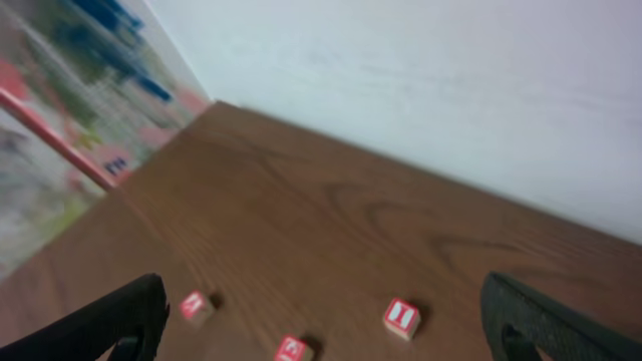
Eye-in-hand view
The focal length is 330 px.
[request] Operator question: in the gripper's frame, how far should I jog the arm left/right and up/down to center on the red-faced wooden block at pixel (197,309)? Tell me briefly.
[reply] Move the gripper 0.171m left and 0.283m down.
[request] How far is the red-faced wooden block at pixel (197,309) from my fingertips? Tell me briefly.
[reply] 0.422m from the fingertips.
